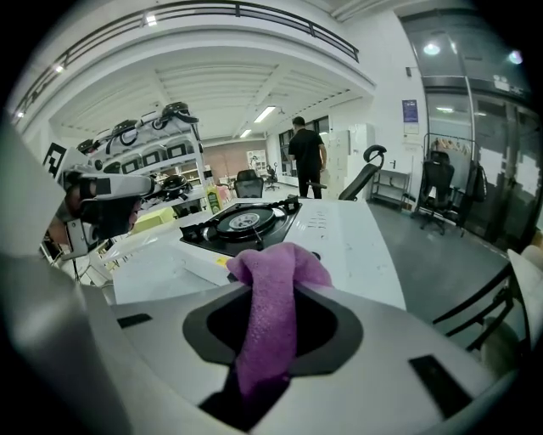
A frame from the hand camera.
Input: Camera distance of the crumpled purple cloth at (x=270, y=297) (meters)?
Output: approximately 0.074 meters
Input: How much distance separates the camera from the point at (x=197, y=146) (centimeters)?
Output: approximately 107.4 centimeters
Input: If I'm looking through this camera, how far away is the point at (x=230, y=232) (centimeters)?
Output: approximately 22.1 centimeters
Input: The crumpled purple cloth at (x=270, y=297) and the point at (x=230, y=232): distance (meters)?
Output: approximately 0.168 meters
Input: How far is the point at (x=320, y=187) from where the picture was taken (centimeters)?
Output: approximately 140.1 centimeters
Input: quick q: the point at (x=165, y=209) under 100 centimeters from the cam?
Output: no
